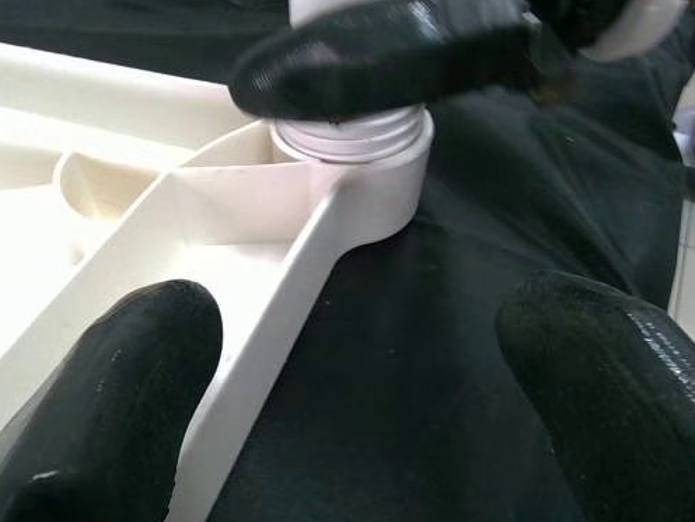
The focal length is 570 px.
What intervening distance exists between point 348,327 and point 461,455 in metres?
0.053

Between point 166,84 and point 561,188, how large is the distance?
0.511 ft

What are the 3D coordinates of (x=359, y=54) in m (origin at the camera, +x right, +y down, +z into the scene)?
(0.003, -0.046, 0.126)

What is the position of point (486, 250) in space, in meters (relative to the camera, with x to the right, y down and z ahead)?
(0.050, -0.004, 0.206)

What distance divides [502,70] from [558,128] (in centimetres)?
13.9

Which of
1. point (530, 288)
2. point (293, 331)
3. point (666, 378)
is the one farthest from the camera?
point (293, 331)

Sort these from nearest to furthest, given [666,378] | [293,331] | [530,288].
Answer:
[666,378]
[530,288]
[293,331]

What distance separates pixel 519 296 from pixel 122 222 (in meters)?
0.109

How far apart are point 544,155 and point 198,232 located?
0.485 ft

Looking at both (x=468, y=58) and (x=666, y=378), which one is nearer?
(x=666, y=378)

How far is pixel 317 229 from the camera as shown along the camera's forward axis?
0.162 meters

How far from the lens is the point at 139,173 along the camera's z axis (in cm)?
18.4

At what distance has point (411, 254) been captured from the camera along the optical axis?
0.204 metres

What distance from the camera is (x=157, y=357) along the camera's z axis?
0.240 ft

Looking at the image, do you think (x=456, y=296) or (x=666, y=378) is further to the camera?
(x=456, y=296)

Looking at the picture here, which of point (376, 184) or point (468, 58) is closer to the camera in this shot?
point (468, 58)

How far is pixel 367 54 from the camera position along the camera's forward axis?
0.126 meters

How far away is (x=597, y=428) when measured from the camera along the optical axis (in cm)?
7.3

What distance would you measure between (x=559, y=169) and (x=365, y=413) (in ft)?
0.457

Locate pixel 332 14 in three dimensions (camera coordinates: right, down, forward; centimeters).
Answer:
(-0.3, -5.6, 12.9)

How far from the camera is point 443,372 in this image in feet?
0.549

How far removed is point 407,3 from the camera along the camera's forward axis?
4.72 inches

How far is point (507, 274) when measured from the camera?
0.649 ft
